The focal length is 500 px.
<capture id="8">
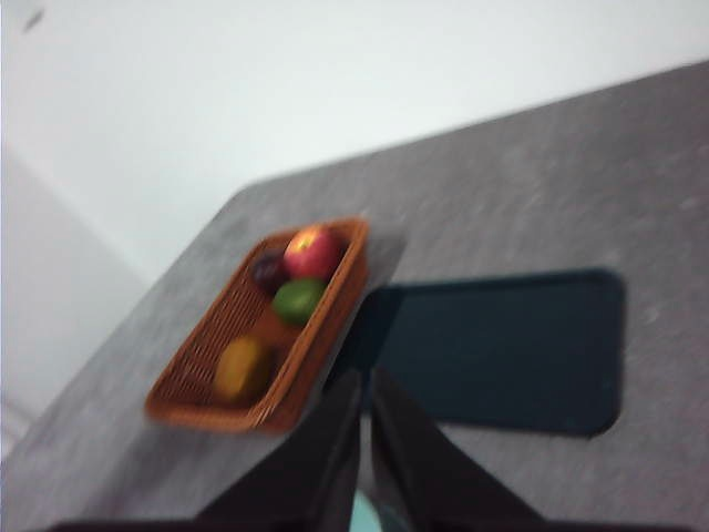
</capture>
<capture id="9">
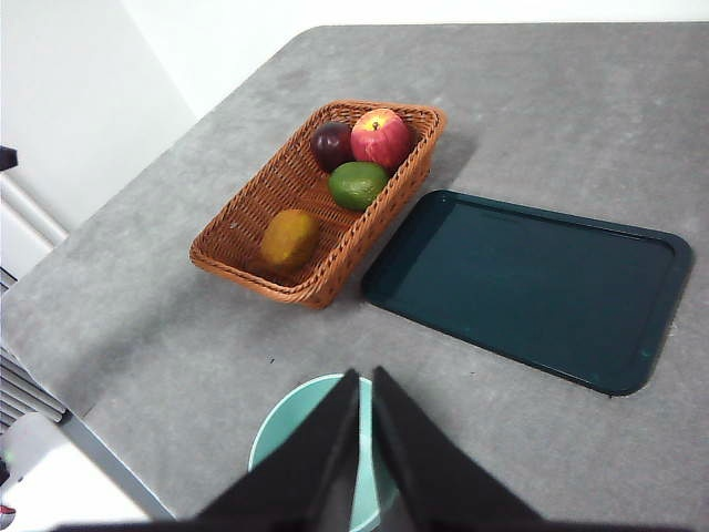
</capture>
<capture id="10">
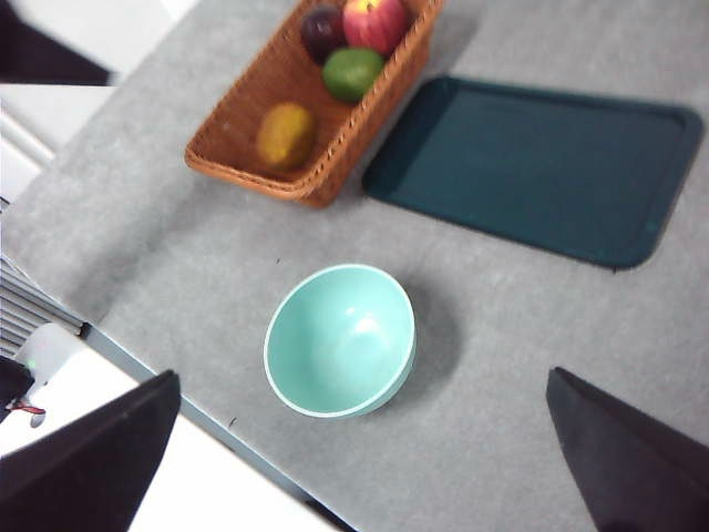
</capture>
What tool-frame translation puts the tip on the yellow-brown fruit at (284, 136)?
Left 8.1 cm, then up 1.0 cm, then forward 41.9 cm

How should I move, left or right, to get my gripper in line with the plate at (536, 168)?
Right

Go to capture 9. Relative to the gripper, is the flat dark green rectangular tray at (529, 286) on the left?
No

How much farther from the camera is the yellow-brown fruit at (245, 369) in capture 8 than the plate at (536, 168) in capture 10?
7.2 cm

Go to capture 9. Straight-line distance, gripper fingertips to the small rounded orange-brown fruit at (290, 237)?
41.4 cm

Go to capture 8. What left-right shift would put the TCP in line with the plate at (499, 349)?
Right 11.8 cm

